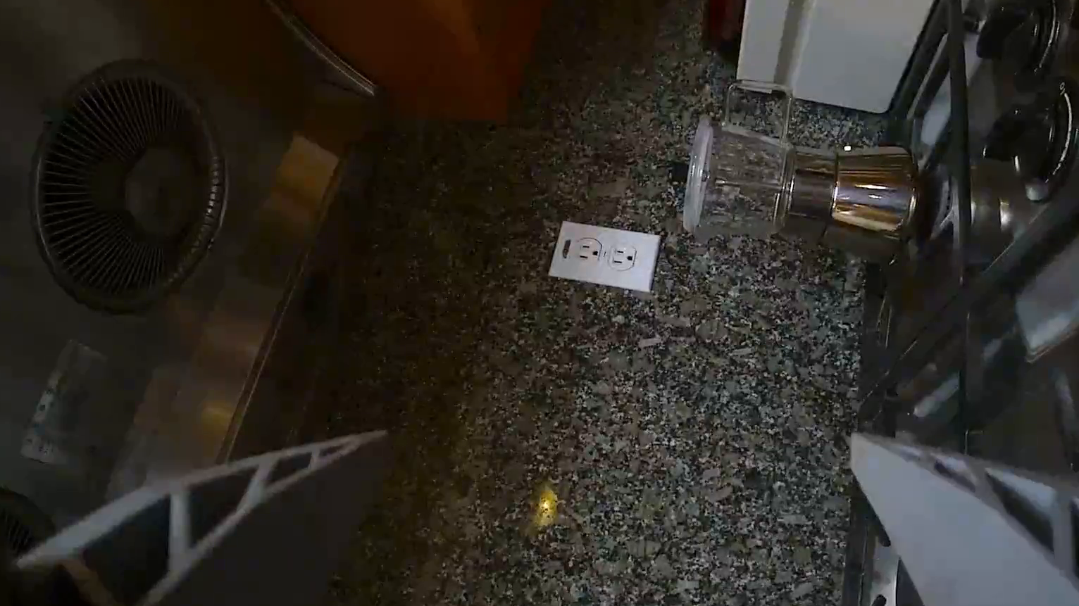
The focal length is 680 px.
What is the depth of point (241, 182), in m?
0.684
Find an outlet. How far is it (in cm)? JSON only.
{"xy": [590, 253], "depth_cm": 75.9}
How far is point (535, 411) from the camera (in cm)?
68.5
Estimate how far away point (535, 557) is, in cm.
62.4
